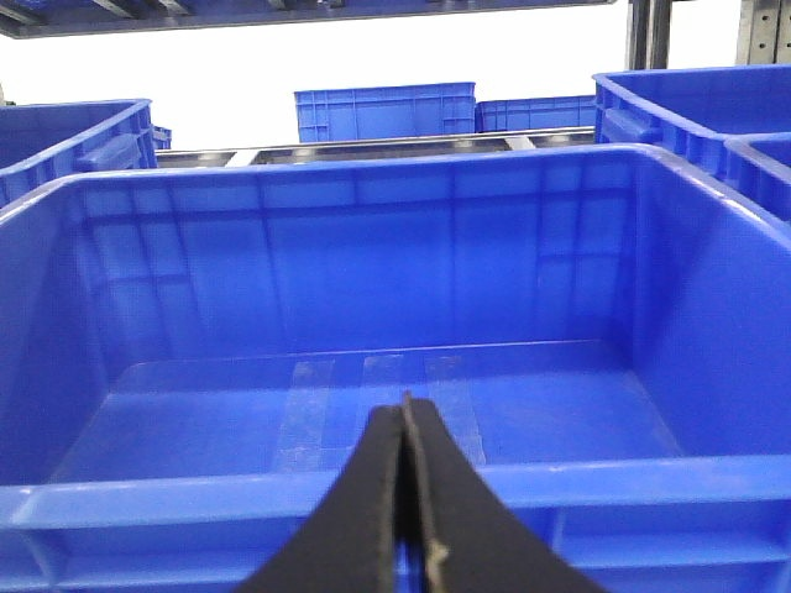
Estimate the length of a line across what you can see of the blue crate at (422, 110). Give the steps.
True size ≈ 43.1 cm
Opposite edges: (298, 117), (474, 107)
Apparent size = √((474 − 298)² + (117 − 107)²) = 176 px
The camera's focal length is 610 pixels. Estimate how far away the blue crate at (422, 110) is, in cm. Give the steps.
Distance = focal length × true size ÷ apparent size = 610 × 43.1 ÷ 176 = 149.4 cm
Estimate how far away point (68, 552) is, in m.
0.178
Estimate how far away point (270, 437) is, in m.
0.422
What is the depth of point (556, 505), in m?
0.167
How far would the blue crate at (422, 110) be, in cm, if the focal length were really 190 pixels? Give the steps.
Distance = focal length × true size ÷ apparent size = 190 × 43.1 ÷ 176 = 46.5 cm
